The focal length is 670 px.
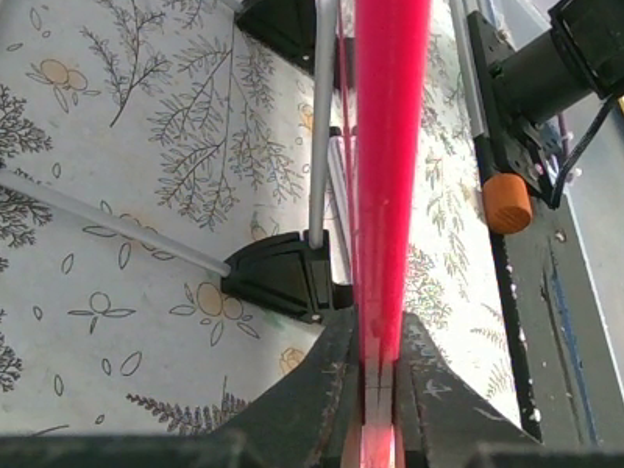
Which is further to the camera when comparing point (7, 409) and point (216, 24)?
point (216, 24)

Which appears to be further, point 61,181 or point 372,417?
point 61,181

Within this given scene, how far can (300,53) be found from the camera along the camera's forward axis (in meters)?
0.351

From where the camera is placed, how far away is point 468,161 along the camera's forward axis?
45.7 cm

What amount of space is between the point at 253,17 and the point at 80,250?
0.532 feet

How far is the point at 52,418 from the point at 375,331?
11.8 cm

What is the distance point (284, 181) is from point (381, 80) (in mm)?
241

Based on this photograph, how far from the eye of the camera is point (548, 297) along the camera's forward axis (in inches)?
17.49

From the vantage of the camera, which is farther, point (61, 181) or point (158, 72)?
point (158, 72)

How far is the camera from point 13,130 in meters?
0.220

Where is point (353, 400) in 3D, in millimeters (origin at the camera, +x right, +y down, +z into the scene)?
(6, 24, 98)

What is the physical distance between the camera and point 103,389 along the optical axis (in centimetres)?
19.9

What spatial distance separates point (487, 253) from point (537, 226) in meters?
0.093

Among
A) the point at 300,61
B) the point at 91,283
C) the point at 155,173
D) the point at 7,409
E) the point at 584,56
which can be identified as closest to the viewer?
the point at 7,409

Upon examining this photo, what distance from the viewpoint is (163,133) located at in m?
0.265

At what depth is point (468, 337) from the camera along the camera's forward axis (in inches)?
13.78

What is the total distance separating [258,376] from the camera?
9.47 inches

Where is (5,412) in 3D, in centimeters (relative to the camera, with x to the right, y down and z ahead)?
(-7.7, 4.5, 17.8)

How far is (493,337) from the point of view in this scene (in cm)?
37.0

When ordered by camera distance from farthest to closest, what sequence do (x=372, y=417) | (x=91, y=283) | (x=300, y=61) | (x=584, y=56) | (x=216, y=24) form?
(x=584, y=56)
(x=300, y=61)
(x=216, y=24)
(x=91, y=283)
(x=372, y=417)

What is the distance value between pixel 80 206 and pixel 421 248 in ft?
0.634

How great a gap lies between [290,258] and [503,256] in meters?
0.222

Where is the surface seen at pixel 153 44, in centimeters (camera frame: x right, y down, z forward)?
(-6.4, -7.8, 28.6)
